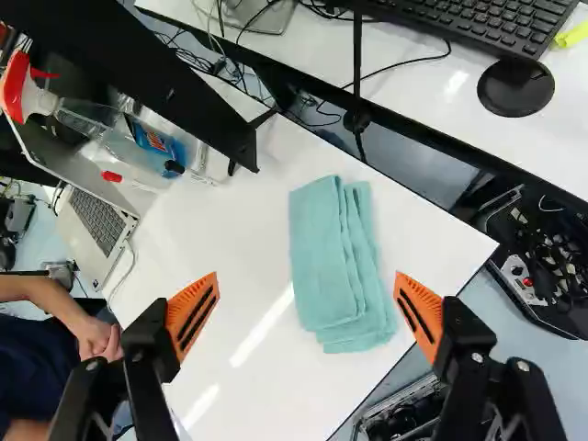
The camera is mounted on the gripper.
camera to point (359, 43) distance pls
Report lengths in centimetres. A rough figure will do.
27 cm

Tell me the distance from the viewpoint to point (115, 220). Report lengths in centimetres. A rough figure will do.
54 cm

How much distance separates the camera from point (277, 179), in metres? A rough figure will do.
0.41 m

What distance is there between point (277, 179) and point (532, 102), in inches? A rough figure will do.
15 in

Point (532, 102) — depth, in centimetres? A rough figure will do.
28 cm

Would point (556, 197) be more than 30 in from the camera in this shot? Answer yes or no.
No

